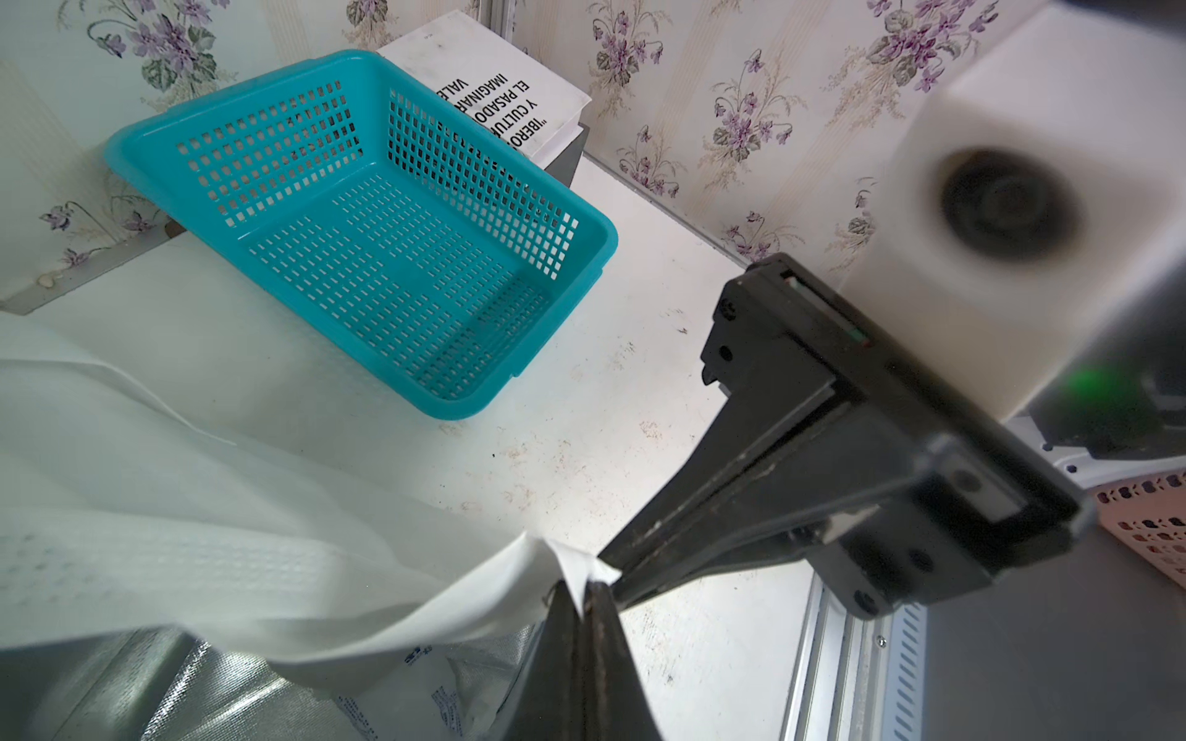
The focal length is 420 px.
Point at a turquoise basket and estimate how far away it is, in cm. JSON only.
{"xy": [368, 204], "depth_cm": 48.0}
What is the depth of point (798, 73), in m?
0.529
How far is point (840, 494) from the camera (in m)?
0.099
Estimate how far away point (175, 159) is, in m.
0.344
